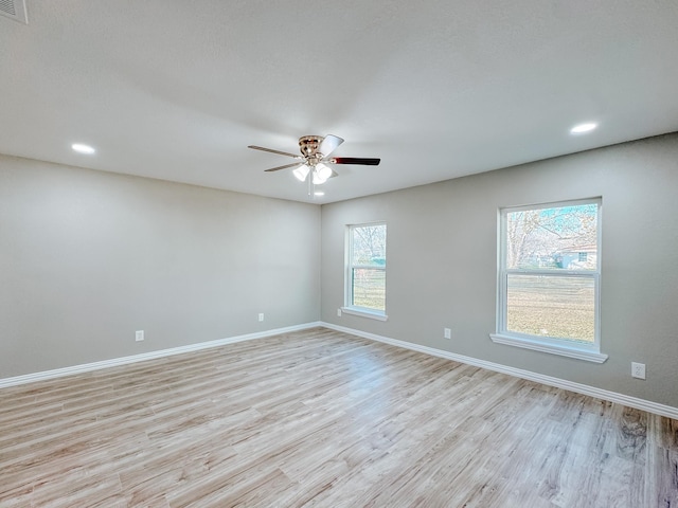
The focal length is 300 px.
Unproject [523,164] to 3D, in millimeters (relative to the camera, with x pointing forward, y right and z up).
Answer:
(3430, 2080, 1007)

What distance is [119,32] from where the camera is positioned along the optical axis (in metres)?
1.44

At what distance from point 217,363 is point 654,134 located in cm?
503

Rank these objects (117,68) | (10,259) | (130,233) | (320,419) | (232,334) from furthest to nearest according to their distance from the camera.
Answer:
(232,334) → (130,233) → (10,259) → (320,419) → (117,68)

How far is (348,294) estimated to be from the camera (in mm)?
5551

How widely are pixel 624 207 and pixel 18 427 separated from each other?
216 inches

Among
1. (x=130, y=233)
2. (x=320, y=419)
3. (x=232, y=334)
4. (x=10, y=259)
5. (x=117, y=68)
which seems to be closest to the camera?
(x=117, y=68)

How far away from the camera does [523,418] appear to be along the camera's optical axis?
2.56 metres

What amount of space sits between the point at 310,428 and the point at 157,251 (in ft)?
10.3

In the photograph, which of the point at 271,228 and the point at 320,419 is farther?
the point at 271,228

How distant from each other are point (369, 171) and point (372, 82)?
1.90m

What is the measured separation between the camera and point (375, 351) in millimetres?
4375

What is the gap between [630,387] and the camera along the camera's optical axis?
2.76 metres

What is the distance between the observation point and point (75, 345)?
3537 millimetres

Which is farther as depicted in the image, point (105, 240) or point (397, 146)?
point (105, 240)

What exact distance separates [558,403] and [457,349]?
1.29 meters

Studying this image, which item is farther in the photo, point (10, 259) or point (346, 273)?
point (346, 273)

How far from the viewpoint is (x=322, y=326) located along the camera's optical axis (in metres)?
5.86

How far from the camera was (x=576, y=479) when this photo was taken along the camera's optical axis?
1.86 metres

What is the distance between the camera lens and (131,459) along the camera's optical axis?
2.03 m

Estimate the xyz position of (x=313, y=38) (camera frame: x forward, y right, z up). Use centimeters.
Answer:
(149, -13, 105)

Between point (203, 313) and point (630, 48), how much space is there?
4943mm

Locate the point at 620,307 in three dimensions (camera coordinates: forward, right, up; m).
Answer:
(2.83, 2.61, -0.50)
